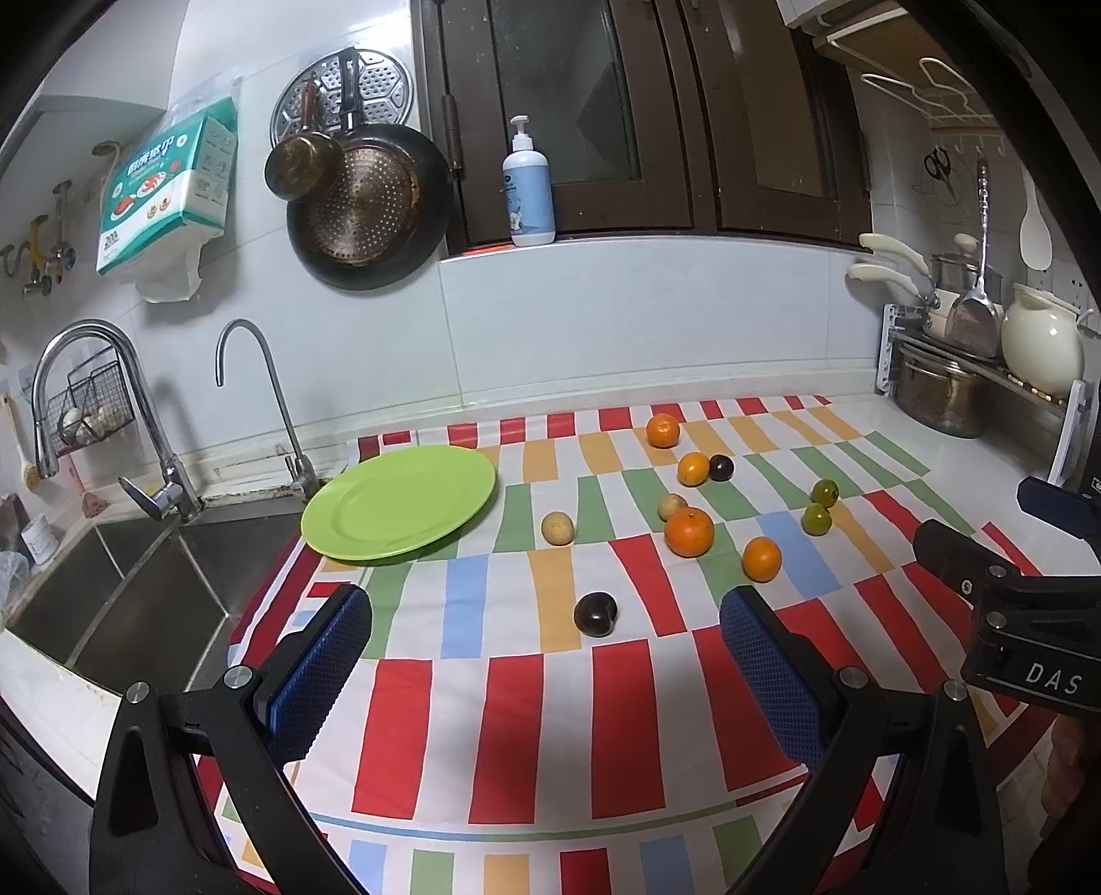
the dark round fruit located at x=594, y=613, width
1.1 inches.

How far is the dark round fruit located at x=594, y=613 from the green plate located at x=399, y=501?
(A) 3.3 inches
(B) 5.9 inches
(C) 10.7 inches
C

